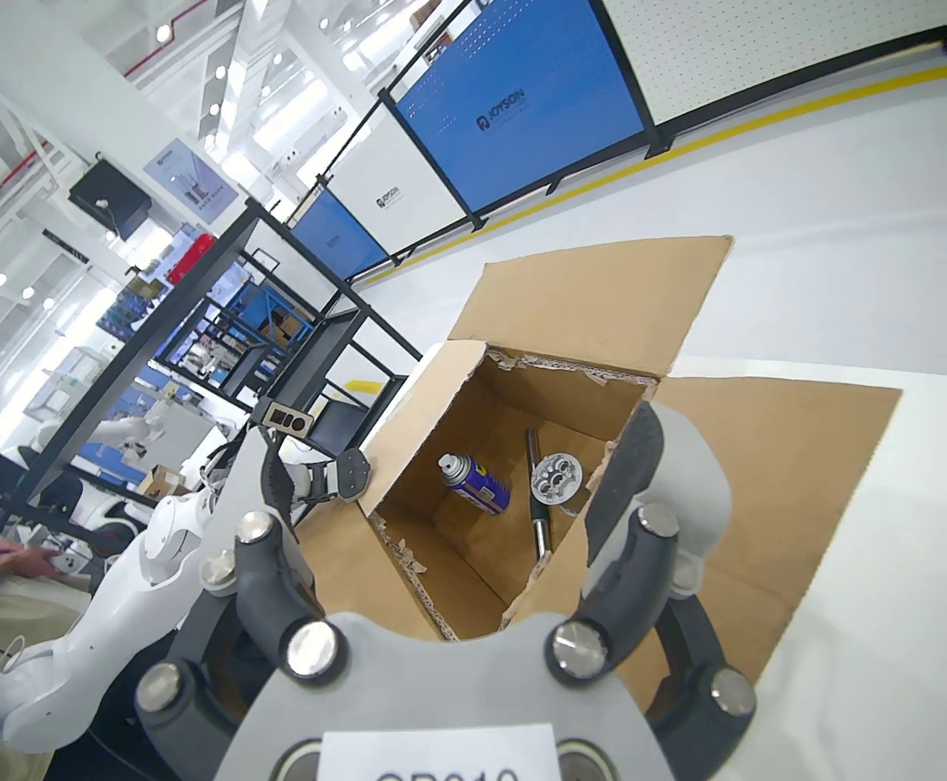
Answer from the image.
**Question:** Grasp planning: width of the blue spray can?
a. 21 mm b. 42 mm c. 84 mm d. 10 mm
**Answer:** b

